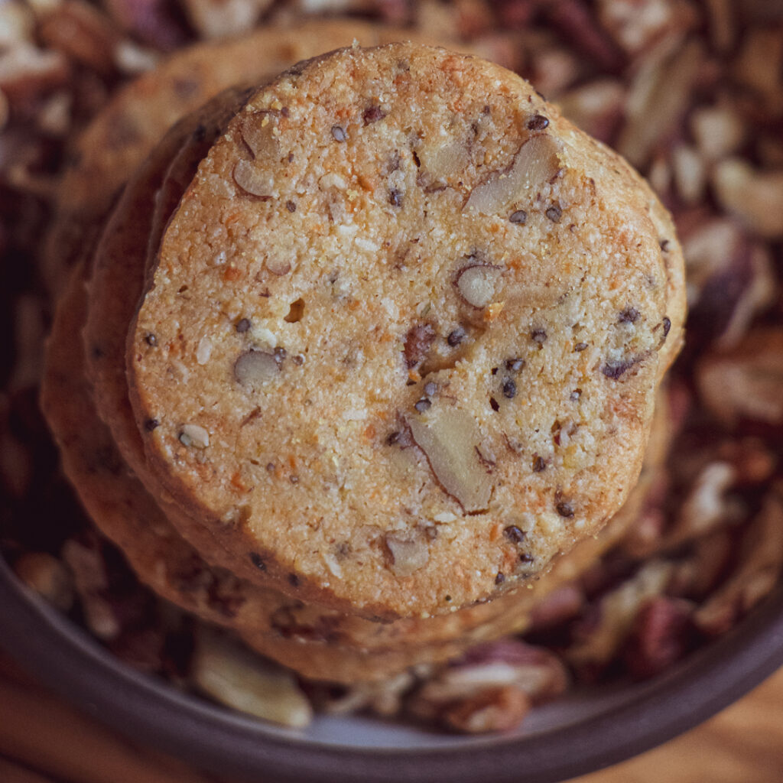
Can you estimate how wide the top cracker at pixel (402, 333) actually is? (Unit: meters) A rough figure will do.
=> about 0.05 metres
Measure the width of the nut fragment at pixel (491, 686) from the image. (Unit: meters) A rough figure will do.
=> about 0.01 metres
Which is further into the scene, the top cracker at pixel (402, 333) or the nut fragment at pixel (491, 686)?
=> the nut fragment
Sanity check: how long is the nut fragment at pixel (491, 686) really? (Unit: meters) A rough figure will do.
=> about 0.02 metres
